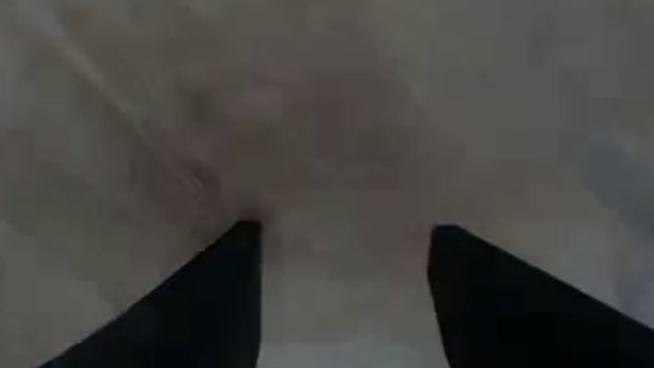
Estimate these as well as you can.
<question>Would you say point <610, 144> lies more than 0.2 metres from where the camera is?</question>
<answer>No.</answer>
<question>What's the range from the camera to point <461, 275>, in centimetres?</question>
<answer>Approximately 9.2 centimetres.</answer>
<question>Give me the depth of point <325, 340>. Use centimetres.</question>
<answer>Approximately 12.0 centimetres.</answer>
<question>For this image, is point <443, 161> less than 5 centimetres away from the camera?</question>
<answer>No.</answer>
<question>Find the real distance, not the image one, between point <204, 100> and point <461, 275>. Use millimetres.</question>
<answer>Approximately 49 millimetres.</answer>
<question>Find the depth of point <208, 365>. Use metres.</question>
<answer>Approximately 0.067 metres.</answer>
